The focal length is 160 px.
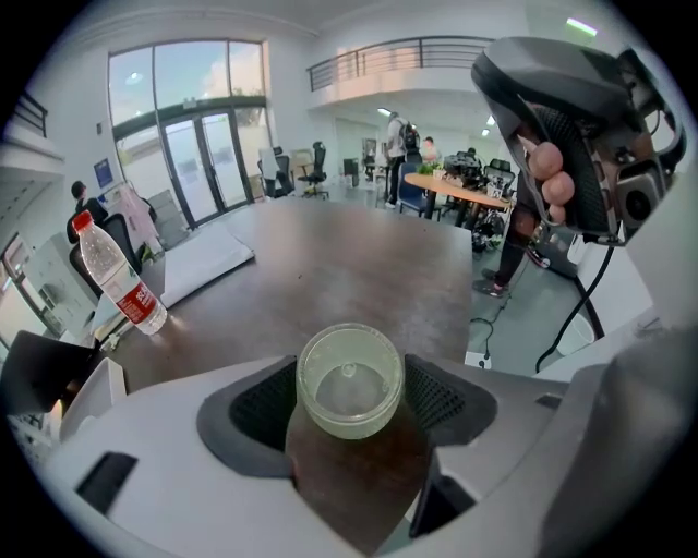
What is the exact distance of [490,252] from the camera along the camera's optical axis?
5.552ft

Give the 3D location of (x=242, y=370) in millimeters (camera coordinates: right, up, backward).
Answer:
(-52, -45, -64)

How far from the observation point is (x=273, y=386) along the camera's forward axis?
65mm

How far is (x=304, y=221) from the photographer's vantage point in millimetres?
464

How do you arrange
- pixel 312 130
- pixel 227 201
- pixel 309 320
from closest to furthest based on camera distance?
pixel 309 320, pixel 227 201, pixel 312 130

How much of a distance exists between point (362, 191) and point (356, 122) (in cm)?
248.9

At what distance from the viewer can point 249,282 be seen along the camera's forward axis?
269 millimetres

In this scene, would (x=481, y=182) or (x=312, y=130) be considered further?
(x=312, y=130)

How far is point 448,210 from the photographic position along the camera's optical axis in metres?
2.72

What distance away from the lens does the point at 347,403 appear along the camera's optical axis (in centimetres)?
11.2

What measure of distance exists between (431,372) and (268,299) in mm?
239

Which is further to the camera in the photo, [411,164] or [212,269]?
[411,164]

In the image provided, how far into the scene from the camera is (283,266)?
302mm

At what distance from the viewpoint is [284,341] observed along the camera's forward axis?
185 mm

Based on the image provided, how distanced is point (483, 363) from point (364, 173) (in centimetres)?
546.3

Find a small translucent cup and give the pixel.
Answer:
[349,378]

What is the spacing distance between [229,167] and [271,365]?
4549 millimetres

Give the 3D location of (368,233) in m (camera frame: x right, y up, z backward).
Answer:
(0.040, 0.102, -0.391)
